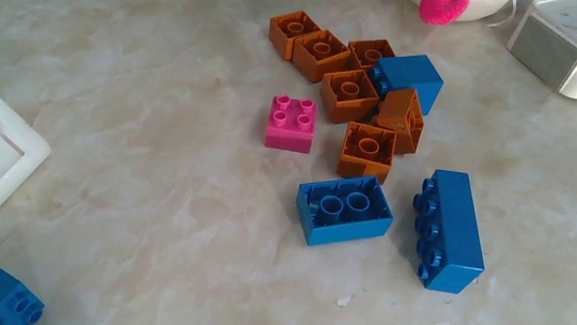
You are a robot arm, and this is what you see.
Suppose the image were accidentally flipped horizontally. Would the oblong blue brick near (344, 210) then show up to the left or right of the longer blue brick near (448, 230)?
right
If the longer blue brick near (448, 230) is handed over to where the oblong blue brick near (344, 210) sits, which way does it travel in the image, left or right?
left
